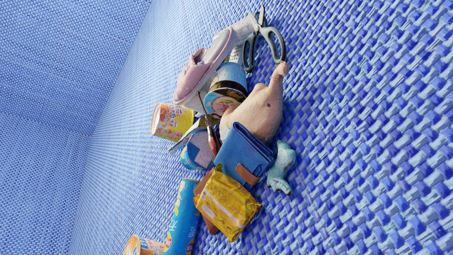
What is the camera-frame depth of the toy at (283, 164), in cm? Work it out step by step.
Opposite edges: (283, 141), (277, 191)
Real size parallel to the image plane ~ 9.1 cm
Size in pixels = sqrt((283 - 277)**2 + (191 - 141)**2) = 50 px
Focal length ~ 320 px
Distance = focal length * real size / size in pixels = 320 * 9.1 / 50 = 58.2 cm
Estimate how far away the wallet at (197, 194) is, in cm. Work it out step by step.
Opposite edges: (217, 165), (214, 235)
Real size parallel to the image plane ~ 16.0 cm
Size in pixels = sqrt((217 - 214)**2 + (235 - 165)**2) = 70 px
Distance = focal length * real size / size in pixels = 320 * 16.0 / 70 = 73.1 cm
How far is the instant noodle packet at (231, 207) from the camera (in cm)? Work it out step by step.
Opposite edges: (198, 183), (245, 228)
Real size parallel to the image plane ~ 13.1 cm
Size in pixels = sqrt((245 - 198)**2 + (228 - 183)**2) = 65 px
Distance = focal length * real size / size in pixels = 320 * 13.1 / 65 = 64.5 cm
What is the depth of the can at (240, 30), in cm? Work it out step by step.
Opposite edges: (213, 40), (256, 12)
Real size parallel to the image plane ~ 13.4 cm
Size in pixels = sqrt((256 - 213)**2 + (40 - 12)**2) = 51 px
Distance = focal length * real size / size in pixels = 320 * 13.4 / 51 = 84.1 cm
